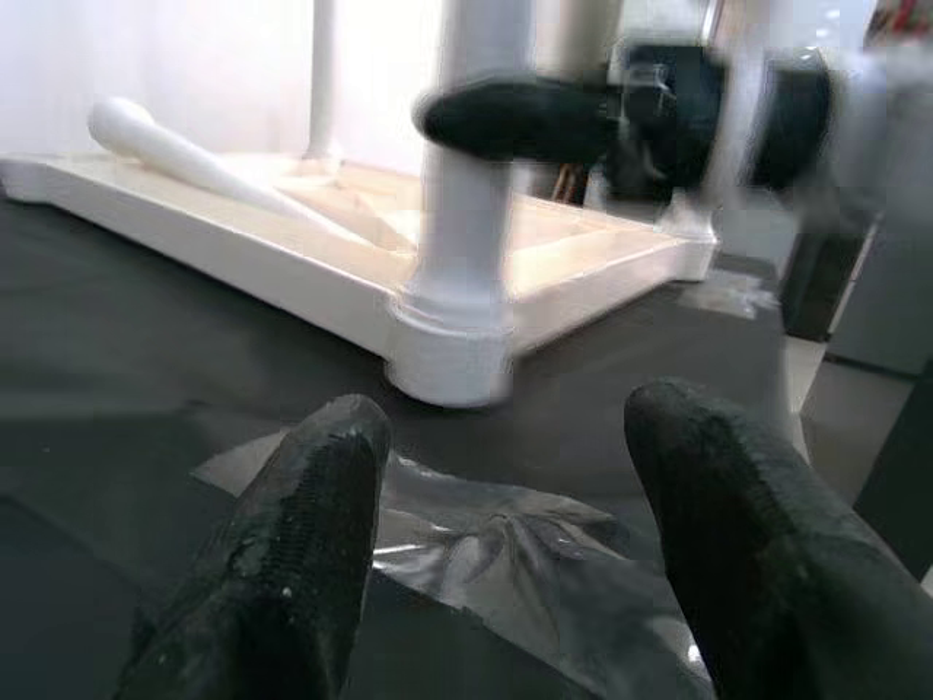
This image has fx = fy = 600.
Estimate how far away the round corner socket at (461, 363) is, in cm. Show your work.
Physical span ~ 5.7 cm
Edges: (389, 344), (510, 376)
Span in pixels = sqrt((510 - 389)**2 + (376 - 344)**2) = 125 px
Depth = focal length * physical span / span in pixels = 600 * 5.7 / 125 = 27.4 cm
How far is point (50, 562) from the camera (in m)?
0.156
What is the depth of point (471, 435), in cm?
24.3
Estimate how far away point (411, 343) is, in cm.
25.4
